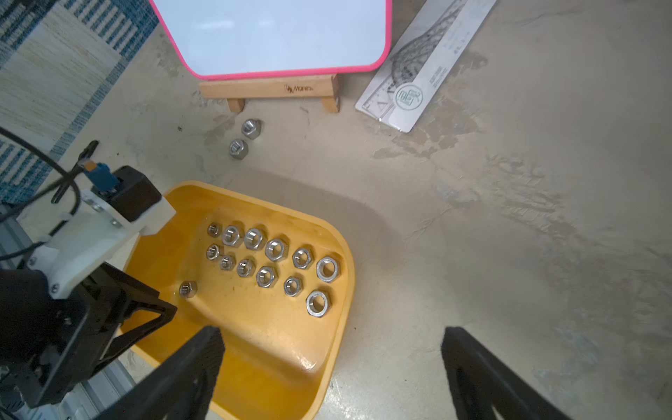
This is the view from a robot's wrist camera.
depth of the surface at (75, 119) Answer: Estimated at 50.4 centimetres.
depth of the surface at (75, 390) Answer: Estimated at 30.2 centimetres.
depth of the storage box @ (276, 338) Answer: Estimated at 25.7 centimetres.
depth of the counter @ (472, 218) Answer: Estimated at 24.0 centimetres.
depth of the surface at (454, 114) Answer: Estimated at 27.6 centimetres.
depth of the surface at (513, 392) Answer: Estimated at 6.3 centimetres.
